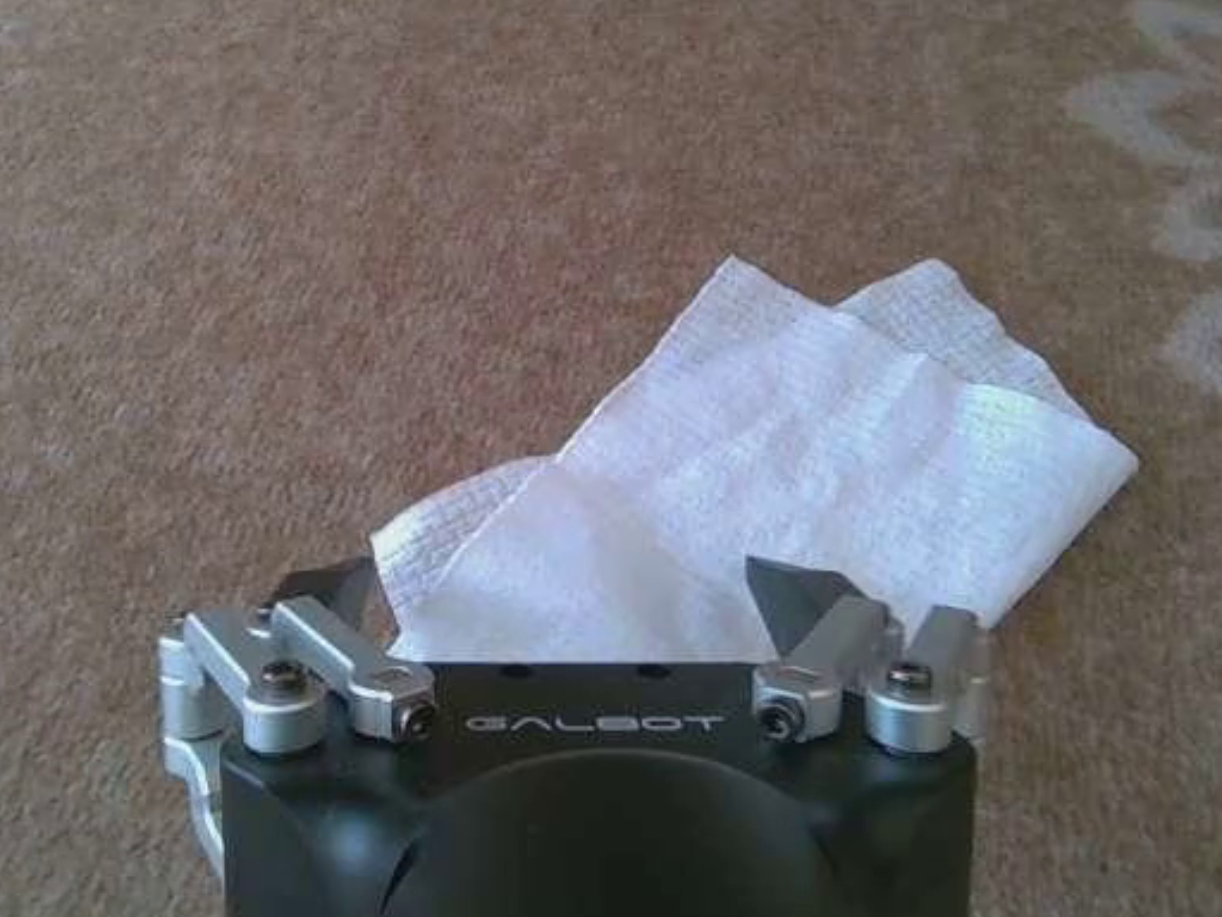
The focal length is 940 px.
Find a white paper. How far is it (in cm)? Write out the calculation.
Position in the image: (791, 469)
Edges: (514, 460), (1137, 460)
Size in the image = 1137 - 514 = 623 px
Real size ~ 15.9 cm
Distance = focal length * real size / size in the image = 940 * 15.9 / 623 = 24.0 cm
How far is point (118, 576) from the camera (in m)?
0.238
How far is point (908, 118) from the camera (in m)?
0.310
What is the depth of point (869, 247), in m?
0.284
